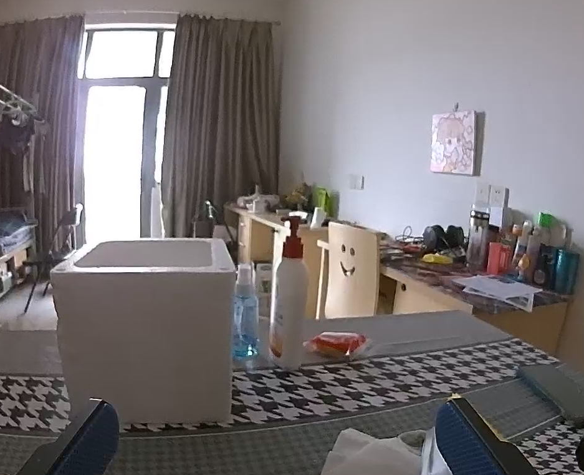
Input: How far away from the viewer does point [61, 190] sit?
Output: ~3260 mm
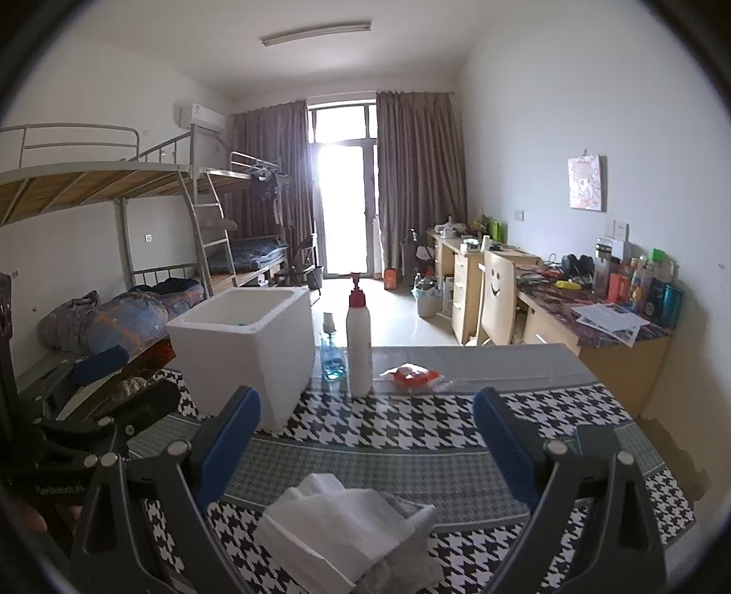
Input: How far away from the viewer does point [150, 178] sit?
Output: ~1422 mm
